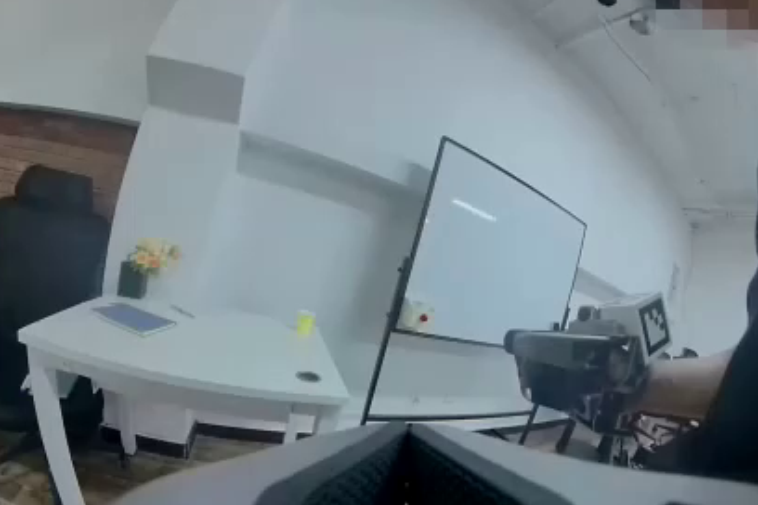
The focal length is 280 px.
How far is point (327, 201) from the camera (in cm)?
126.2
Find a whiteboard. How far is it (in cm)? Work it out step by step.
Position in the image: (498, 253)
Edges: (475, 341), (515, 178)
Span in the image = sqrt((515 - 475)^2 + (341 - 178)^2) = 168 px
Actual span ≈ 85.7 cm
Depth = focal length * actual span / span in the image = 280 * 85.7 / 168 = 142.8 cm
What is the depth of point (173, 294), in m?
0.909
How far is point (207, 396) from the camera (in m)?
0.516
